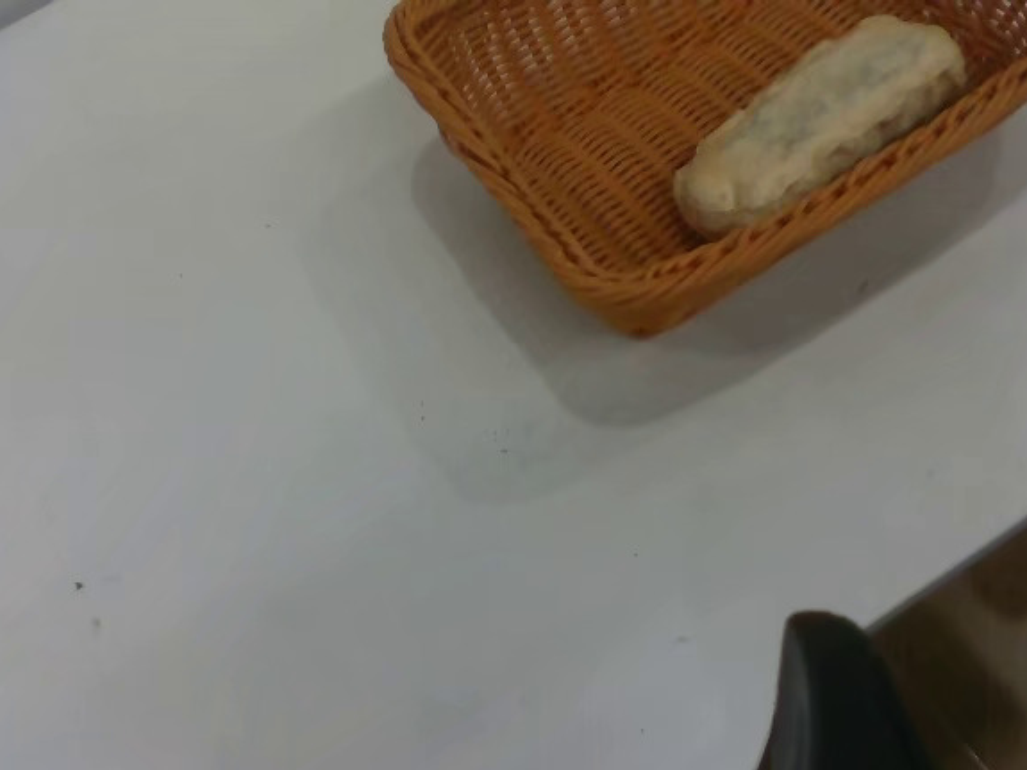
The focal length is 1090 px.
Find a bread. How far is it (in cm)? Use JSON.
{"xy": [818, 120], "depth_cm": 47.1}
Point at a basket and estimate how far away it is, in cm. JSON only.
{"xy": [506, 177], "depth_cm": 43.4}
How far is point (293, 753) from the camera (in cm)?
43.3
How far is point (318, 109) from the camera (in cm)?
59.9
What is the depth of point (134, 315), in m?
0.546
